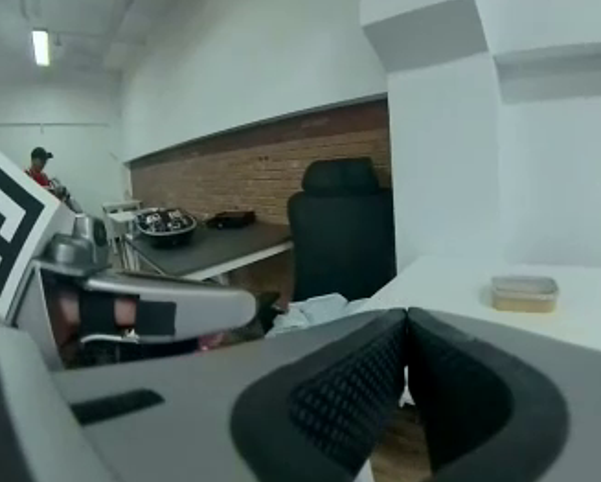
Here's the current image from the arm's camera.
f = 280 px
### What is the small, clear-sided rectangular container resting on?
A white table

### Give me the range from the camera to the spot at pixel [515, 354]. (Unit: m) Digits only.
0.065

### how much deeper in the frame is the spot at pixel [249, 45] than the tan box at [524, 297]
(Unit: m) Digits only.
1.067

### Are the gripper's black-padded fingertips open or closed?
Closed

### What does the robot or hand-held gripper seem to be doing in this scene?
Working at a white table

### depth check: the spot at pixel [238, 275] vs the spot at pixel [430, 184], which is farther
spot at pixel [238, 275]

